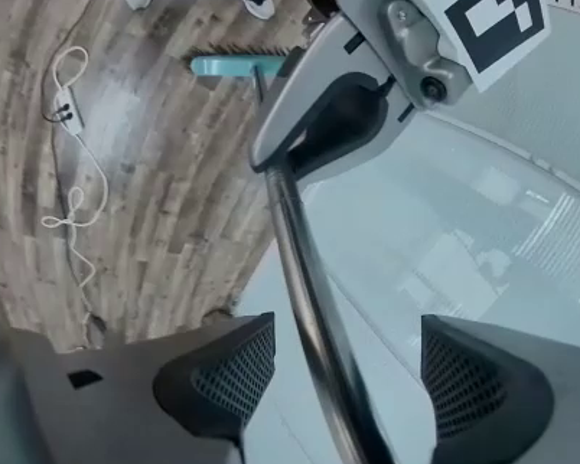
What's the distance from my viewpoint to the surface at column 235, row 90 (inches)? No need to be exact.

36in

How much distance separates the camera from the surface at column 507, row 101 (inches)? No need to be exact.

22in

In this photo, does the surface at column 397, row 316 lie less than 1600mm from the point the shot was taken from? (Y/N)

Y

